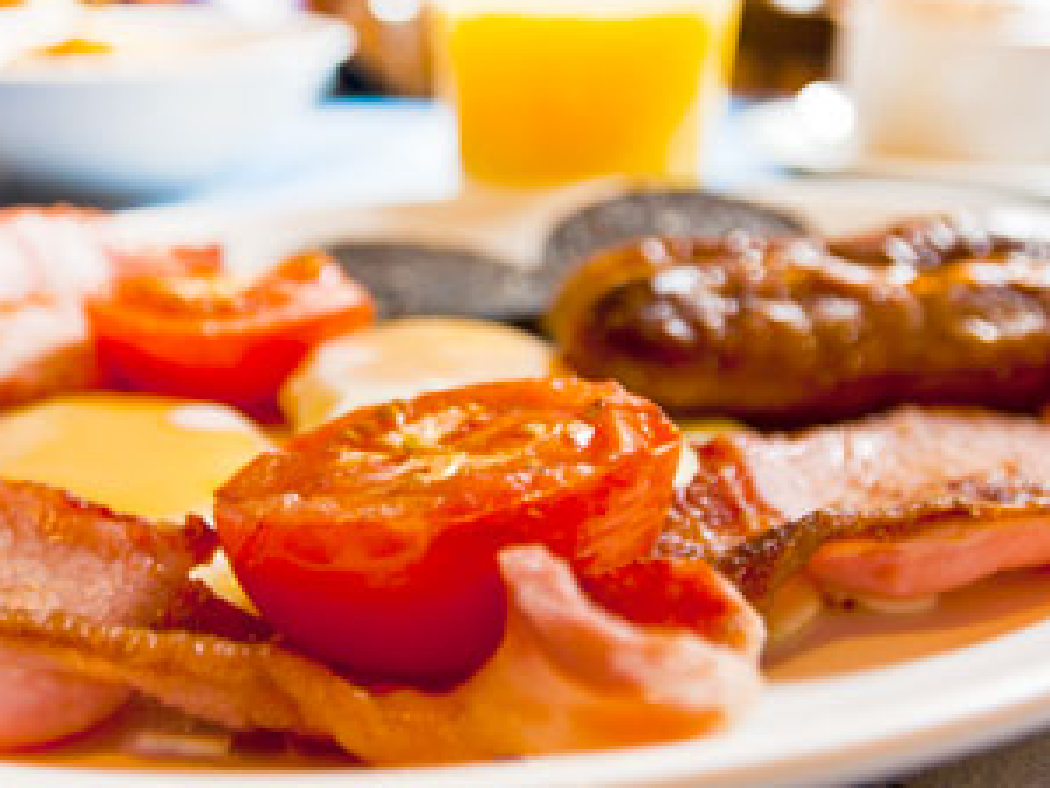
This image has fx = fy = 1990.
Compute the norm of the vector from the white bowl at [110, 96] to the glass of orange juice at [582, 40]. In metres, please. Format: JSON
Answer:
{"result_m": 0.13}
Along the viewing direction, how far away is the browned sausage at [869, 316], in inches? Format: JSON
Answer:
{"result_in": 14}
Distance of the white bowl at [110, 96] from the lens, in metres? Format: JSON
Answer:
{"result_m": 0.50}
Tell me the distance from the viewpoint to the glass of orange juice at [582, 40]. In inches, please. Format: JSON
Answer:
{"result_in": 21}
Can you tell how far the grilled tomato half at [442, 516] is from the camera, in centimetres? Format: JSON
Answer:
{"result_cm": 28}
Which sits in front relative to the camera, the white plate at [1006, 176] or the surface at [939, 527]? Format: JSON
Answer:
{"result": "surface at [939, 527]"}
